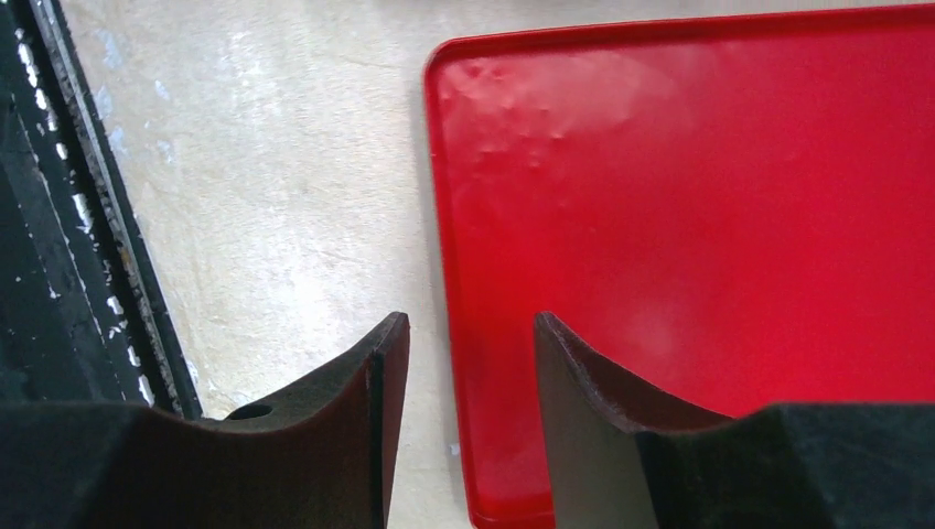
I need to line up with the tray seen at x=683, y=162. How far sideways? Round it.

right by 8 centimetres

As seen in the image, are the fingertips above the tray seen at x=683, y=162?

no

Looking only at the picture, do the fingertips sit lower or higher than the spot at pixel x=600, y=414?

higher

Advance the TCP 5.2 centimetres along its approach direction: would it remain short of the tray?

yes

